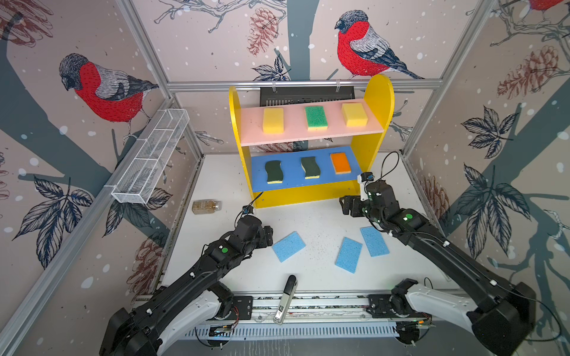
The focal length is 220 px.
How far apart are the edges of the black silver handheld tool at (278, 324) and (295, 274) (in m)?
0.155
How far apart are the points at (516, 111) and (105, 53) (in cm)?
124.8
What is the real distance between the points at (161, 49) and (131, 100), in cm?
24.4
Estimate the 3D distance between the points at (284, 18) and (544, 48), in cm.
76.0
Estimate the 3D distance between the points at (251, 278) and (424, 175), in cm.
96.0
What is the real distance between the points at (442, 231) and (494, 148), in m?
0.444
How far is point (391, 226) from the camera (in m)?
0.550
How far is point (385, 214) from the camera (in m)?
0.578
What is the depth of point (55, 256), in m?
0.509
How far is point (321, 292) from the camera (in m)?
0.792
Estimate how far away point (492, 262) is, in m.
0.724
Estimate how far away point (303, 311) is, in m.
0.745
